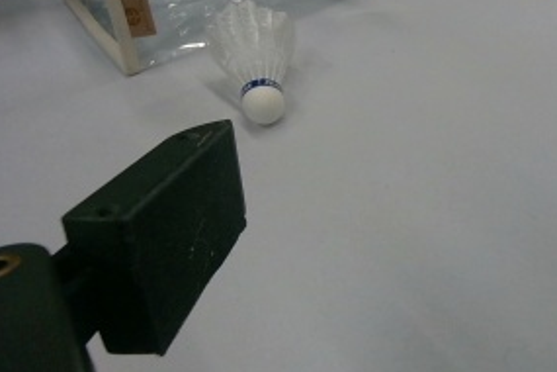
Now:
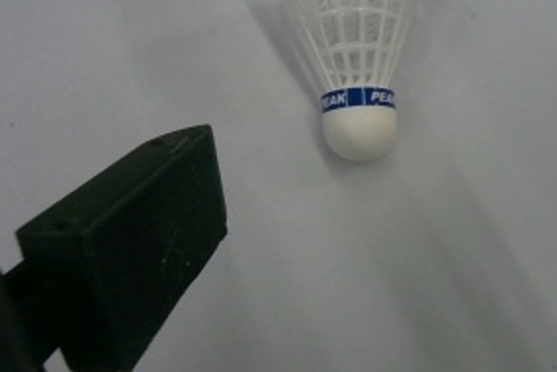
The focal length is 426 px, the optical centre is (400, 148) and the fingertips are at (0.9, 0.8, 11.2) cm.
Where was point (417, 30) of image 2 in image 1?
[298, 74]
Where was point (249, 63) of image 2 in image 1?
[203, 104]
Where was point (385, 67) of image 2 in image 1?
[273, 71]
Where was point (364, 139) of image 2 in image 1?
[265, 103]
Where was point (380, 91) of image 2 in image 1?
[270, 81]
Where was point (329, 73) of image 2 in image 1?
[243, 79]
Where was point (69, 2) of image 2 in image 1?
[96, 100]
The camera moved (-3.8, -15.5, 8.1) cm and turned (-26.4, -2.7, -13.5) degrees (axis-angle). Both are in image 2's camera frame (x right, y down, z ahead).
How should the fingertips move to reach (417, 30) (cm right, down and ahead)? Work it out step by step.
Match in image 1: (298, 74)
Lens distortion: small
Corrected for the turn = (298, 74) rotated by (26.4, 2.7, 13.5) degrees = (349, -187)
Disparity in y = -187 - 30 = -217 px
Pixels from centre = -187 - 148 = -335 px
Depth = (focal length * move down - pixels from centre * move ahead) / disparity = (426 * (-15.5) - (-335) * 8.1) / (-217) = (-6603 - (-2713.5)) / (-217) = -3889.5 / (-217) = 17.9 cm
Right of the camera = (x - centre x) * depth / focal length = (417 - 400) * 17.9 / 426 = 0.7 cm
Down from the camera = (y - centre y) * depth / focal length = (30 - 148) * 17.9 / 426 = -5.0 cm
From the fingertips = (right, down, depth) - fingertips = (0.7, -5.0, 17.9) - (0.9, 0.8, 11.2) = (-0.2, -5.8, 6.7) cm
Would closing now pinch that exact spot? no
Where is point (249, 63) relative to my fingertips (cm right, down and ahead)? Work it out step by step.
Match in image 1: (203, 104)
Lens distortion: small
Corrected for the turn = (203, 104) rotated by (26.4, 2.7, 13.5) degrees = (234, -171)
Disparity in y = -171 - 63 = -234 px
Pixels from centre = -171 - 148 = -319 px
Depth = (focal length * move down - pixels from centre * move ahead) / disparity = (426 * (-15.5) - (-319) * 8.1) / (-234) = (-6603 - (-2583.9)) / (-234) = -4019.1 / (-234) = 17.2 cm
Right of the camera = (x - centre x) * depth / focal length = (249 - 400) * 17.2 / 426 = -6.1 cm
Down from the camera = (y - centre y) * depth / focal length = (63 - 148) * 17.2 / 426 = -3.4 cm
From the fingertips = (right, down, depth) - fingertips = (-6.1, -3.4, 17.2) - (0.9, 0.8, 11.2) = (-7.0, -4.2, 6.0) cm
Would closing now pinch that exact spot? no
